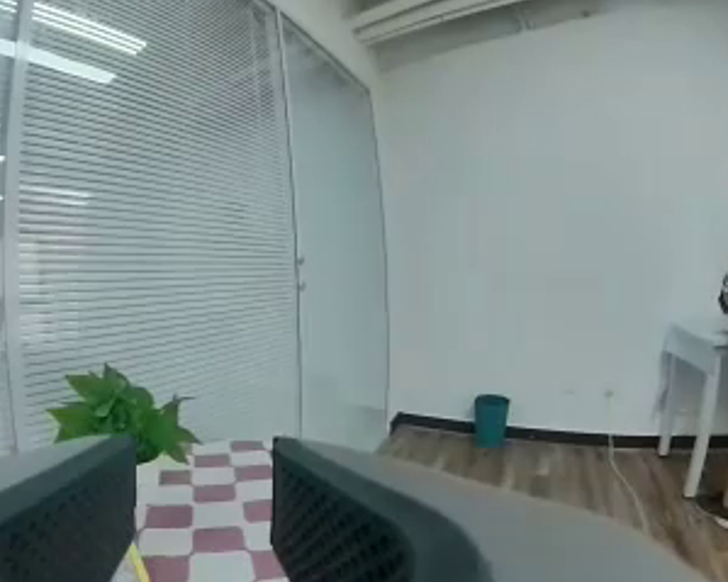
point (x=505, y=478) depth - 204 centimetres.
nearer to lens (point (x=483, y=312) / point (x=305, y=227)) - Point (x=305, y=227).
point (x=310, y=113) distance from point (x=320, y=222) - 54 centimetres.
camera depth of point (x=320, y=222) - 170 centimetres.
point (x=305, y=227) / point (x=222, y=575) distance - 134 centimetres.
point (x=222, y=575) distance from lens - 44 centimetres.
